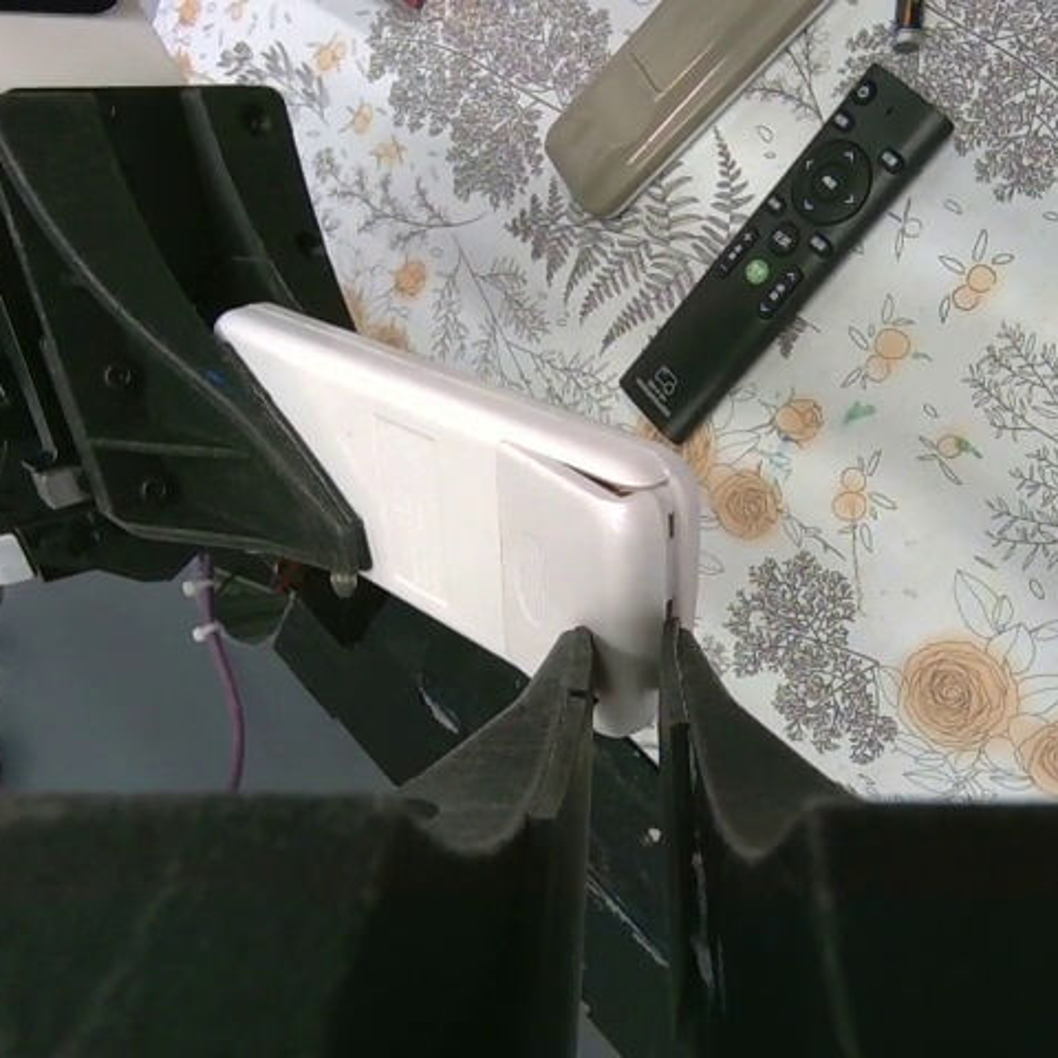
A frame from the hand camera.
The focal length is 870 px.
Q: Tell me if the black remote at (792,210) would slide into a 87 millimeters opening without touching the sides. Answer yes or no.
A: yes
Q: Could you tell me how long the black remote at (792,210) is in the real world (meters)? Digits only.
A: 0.149
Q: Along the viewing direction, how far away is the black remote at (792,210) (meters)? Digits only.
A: 0.318
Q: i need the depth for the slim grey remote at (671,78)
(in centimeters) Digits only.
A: 33.2
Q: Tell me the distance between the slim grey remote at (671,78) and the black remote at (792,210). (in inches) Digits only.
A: 2.9
